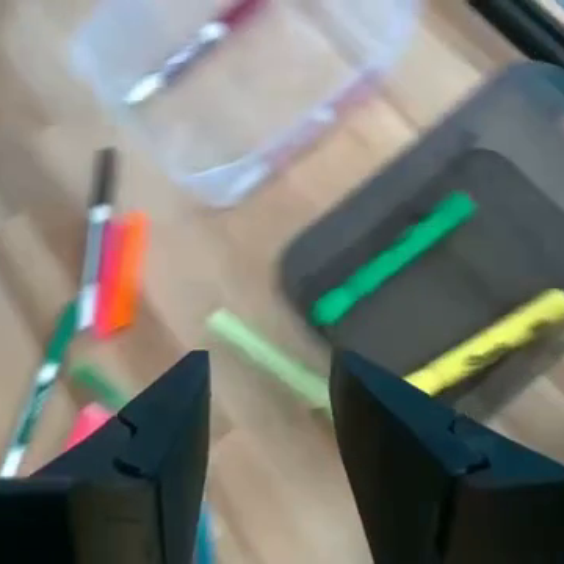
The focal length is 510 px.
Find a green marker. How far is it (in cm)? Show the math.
Position in the image: (453, 212)
Edge pixels: (315, 320), (470, 198)
Size in the image = sqrt((470 - 315)^2 + (320 - 198)^2) = 197 px
True size: about 13.1 cm
Depth = focal length * true size / size in the image = 510 * 13.1 / 197 = 33.9 cm
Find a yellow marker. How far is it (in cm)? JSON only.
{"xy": [553, 306], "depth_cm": 30.1}
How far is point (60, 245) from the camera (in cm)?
38.2
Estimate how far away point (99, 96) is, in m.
0.403
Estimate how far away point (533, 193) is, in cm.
33.3
